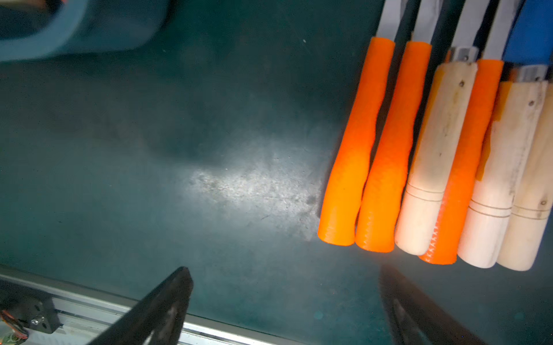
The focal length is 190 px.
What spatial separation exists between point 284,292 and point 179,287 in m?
0.150

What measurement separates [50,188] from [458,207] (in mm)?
381

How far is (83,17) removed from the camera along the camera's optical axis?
0.084 meters

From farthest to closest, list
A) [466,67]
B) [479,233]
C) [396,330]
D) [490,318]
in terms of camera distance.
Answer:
[490,318] → [479,233] → [466,67] → [396,330]

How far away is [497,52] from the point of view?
0.391ft

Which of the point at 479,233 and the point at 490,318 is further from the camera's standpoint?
the point at 490,318

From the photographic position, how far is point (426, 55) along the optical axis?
125 millimetres

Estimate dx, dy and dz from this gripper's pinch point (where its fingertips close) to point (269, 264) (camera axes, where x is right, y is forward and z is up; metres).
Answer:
(-0.009, 0.106, -0.040)

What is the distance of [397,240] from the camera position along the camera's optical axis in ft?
0.507

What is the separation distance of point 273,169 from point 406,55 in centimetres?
12.0

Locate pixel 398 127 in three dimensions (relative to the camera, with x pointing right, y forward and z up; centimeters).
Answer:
(8.5, 13.7, 2.8)

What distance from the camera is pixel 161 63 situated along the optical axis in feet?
0.495

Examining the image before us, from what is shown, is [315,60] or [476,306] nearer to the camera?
[315,60]

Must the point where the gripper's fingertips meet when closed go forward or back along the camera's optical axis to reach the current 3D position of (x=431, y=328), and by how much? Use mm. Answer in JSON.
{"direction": "back", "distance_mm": 32}

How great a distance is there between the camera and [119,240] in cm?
21.7

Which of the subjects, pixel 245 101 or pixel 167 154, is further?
pixel 167 154

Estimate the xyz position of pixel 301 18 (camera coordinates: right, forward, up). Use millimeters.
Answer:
(16, 131, 96)

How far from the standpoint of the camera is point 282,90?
0.147 metres

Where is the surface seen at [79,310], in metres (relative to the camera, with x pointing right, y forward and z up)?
(-0.272, 0.266, -0.180)

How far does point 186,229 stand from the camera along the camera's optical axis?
0.200 metres

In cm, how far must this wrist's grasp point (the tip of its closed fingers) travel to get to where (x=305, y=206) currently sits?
8.7

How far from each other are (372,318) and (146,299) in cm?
22.5

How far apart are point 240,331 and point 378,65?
29.6 cm

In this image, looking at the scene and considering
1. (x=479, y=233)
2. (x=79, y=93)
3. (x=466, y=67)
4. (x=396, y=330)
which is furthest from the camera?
(x=79, y=93)

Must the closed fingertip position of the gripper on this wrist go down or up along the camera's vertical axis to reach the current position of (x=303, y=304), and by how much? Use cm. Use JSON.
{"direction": "down", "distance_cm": 8.7}

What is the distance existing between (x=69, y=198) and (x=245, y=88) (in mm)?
223

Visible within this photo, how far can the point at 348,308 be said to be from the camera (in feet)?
0.677
